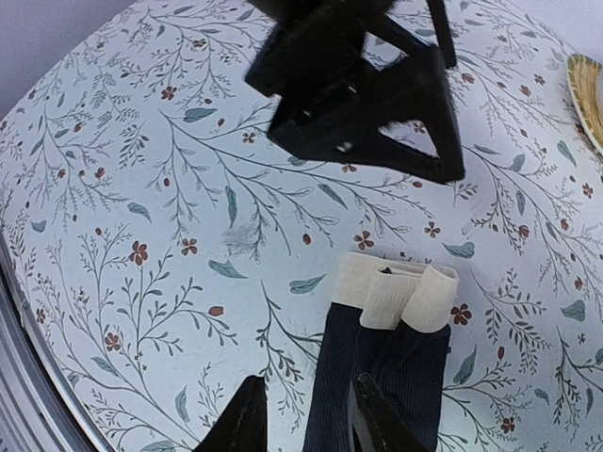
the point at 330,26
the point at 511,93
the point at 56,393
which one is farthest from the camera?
the point at 511,93

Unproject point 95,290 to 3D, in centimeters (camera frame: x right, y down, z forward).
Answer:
(-17.5, 5.6, 22.9)

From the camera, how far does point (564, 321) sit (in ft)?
0.661

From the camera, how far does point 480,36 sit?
30.0 cm

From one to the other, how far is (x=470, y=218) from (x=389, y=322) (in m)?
0.118

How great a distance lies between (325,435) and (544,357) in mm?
185

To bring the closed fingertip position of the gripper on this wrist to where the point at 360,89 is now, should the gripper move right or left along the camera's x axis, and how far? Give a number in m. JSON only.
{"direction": "right", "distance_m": 0.017}

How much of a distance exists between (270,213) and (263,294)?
0.200ft

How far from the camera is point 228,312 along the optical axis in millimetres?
221

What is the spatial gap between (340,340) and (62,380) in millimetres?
244

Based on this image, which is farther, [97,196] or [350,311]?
[97,196]

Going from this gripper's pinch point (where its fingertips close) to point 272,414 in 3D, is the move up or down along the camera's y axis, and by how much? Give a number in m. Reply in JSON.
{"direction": "down", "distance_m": 0.081}

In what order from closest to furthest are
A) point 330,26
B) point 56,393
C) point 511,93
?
point 330,26
point 56,393
point 511,93

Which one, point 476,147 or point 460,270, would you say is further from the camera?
point 476,147

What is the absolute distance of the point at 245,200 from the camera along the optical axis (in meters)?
0.246

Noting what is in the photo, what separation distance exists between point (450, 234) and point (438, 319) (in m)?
0.090

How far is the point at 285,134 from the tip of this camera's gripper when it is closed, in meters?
0.089

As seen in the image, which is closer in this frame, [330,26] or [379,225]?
[330,26]

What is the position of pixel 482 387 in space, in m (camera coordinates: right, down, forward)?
(0.135, 0.123, 0.193)

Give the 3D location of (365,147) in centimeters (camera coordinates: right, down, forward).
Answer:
(2.5, -3.1, 12.6)

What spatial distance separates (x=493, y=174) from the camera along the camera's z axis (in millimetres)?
244

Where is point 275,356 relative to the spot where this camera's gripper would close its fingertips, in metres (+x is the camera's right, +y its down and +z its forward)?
(-0.021, 0.040, 0.117)

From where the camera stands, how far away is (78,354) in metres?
0.212

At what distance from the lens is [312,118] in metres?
0.108

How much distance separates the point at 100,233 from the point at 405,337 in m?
0.257

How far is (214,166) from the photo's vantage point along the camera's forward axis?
0.257 metres

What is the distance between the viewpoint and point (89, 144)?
0.902 feet
